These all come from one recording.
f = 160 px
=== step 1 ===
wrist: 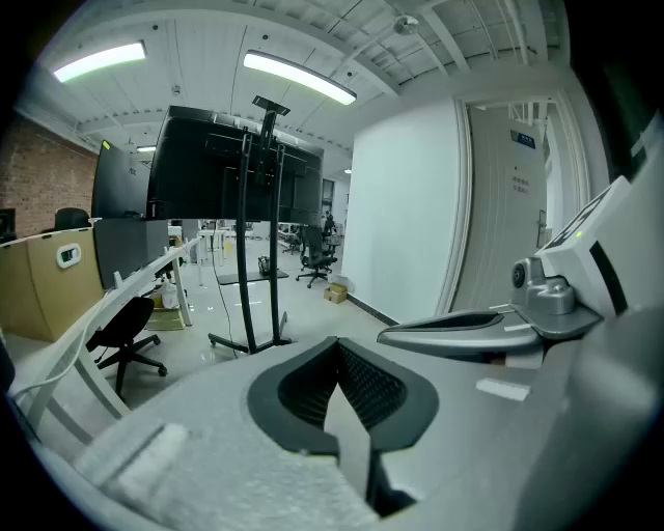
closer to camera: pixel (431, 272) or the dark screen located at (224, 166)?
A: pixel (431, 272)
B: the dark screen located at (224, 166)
B
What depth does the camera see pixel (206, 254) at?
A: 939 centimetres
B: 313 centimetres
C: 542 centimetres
B
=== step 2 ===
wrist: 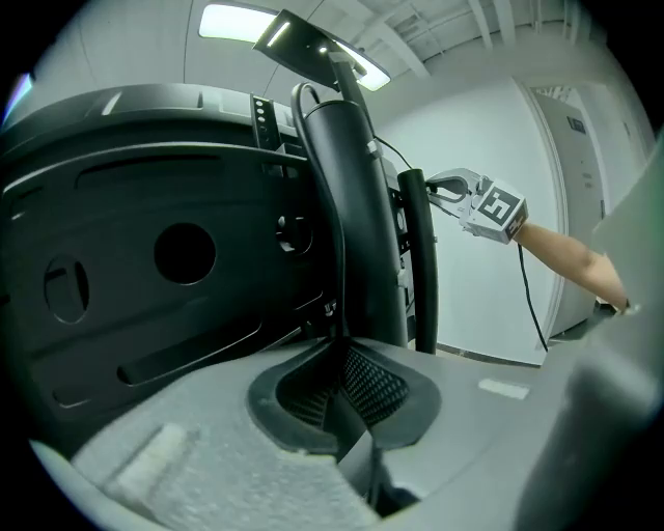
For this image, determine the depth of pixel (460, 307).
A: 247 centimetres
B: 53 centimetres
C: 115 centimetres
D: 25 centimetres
C
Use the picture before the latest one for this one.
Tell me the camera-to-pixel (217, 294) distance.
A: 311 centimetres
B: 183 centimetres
B
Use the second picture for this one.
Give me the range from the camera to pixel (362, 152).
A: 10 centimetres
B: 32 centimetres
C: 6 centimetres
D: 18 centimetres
A
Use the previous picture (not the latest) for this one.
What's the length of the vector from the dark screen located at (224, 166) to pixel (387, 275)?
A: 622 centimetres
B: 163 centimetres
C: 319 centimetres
B
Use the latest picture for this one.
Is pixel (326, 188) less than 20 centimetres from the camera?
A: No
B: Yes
B
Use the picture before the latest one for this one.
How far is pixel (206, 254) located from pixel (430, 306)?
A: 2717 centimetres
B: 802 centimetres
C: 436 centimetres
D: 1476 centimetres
C
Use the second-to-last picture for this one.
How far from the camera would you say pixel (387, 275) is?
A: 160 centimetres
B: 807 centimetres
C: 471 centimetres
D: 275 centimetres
A
